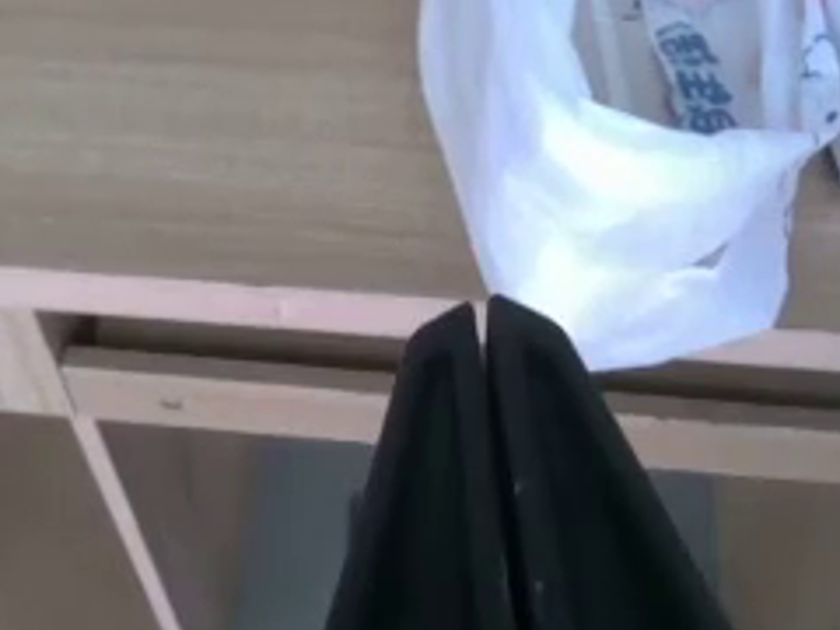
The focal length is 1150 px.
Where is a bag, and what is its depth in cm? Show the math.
Pixel: (628, 54)
Edge pixels: (421, 56), (834, 56)
Apparent span = 834 - 421 = 413 px
True span: about 18.6 cm
Depth = focal length * true span / apparent span = 1150 * 18.6 / 413 = 51.8 cm
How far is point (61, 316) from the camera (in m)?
0.601
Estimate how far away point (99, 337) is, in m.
0.631
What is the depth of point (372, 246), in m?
0.525
